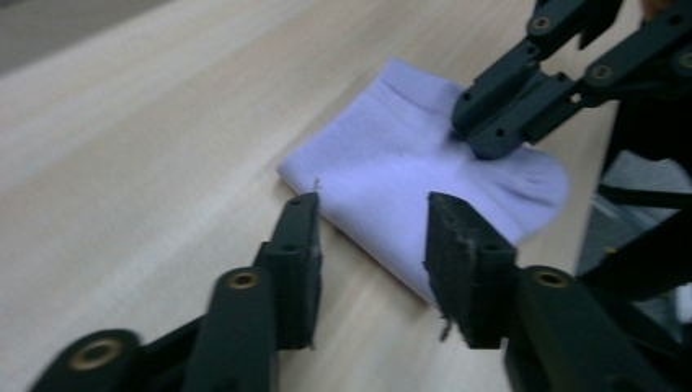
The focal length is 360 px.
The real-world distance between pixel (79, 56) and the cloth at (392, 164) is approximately 13.4 centimetres.
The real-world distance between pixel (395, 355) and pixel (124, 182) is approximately 11.4 centimetres.
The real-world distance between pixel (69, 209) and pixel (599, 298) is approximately 14.8 centimetres.
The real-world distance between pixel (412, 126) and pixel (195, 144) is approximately 9.1 centimetres.
